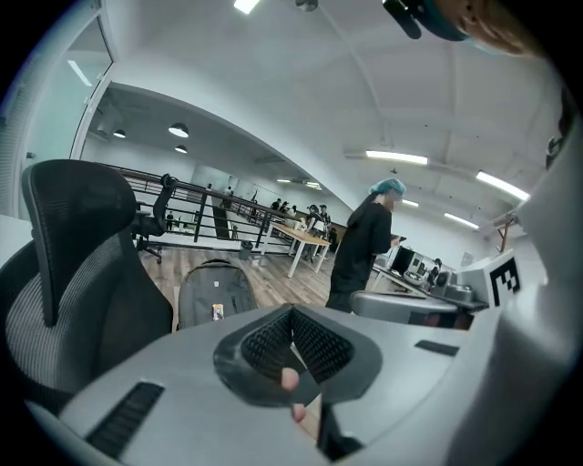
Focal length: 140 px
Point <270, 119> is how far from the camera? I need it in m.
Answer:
2.21m
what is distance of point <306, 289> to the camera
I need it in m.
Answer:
2.15m
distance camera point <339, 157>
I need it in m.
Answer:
3.83m
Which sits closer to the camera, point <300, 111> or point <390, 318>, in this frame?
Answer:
point <390, 318>
